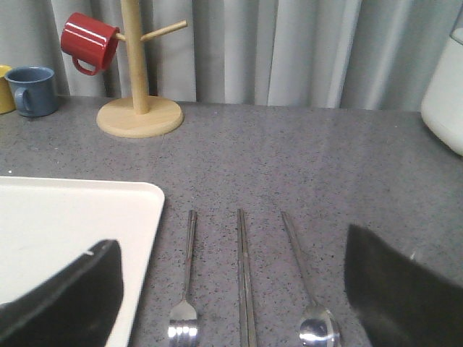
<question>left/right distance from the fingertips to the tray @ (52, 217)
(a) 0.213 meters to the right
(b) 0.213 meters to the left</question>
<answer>(b) 0.213 meters to the left</answer>
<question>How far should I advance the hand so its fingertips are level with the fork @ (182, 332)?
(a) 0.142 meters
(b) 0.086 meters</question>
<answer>(a) 0.142 meters</answer>
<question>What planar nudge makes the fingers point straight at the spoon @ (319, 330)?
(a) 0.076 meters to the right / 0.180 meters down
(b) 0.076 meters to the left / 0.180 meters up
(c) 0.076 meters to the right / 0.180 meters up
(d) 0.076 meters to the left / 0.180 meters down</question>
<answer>(a) 0.076 meters to the right / 0.180 meters down</answer>
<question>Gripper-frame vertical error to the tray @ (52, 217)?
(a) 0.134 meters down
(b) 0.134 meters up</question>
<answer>(a) 0.134 meters down</answer>
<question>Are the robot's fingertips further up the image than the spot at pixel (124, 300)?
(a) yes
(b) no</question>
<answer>(a) yes</answer>
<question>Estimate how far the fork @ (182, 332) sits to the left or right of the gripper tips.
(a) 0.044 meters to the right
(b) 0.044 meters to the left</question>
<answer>(b) 0.044 meters to the left</answer>
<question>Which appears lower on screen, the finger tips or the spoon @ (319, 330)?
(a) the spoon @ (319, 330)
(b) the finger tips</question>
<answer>(a) the spoon @ (319, 330)</answer>
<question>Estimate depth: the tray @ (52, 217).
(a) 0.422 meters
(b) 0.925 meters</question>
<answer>(a) 0.422 meters</answer>
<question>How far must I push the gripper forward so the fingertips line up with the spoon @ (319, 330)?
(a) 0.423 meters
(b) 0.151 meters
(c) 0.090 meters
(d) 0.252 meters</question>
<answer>(b) 0.151 meters</answer>
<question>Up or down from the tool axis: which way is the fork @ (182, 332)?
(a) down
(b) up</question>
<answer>(a) down</answer>
